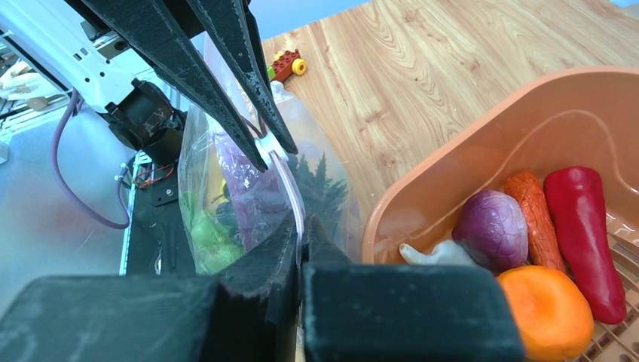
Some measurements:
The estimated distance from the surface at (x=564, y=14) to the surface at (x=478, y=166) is 17.2 inches.
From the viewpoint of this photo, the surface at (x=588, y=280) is 10.6 inches away.
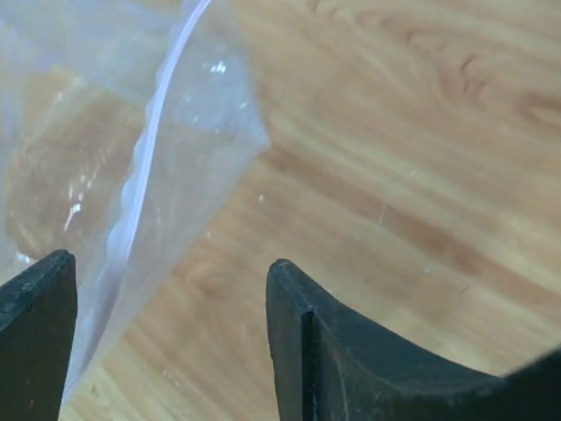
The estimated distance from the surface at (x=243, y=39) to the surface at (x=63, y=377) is 12.8 inches.
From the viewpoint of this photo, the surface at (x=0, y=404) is 3.4 inches away.
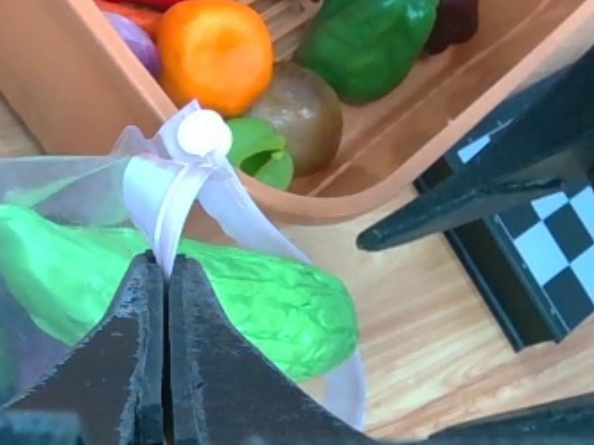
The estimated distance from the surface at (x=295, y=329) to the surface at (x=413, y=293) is 12.6 inches.
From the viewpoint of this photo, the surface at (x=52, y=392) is 3.3 inches away.
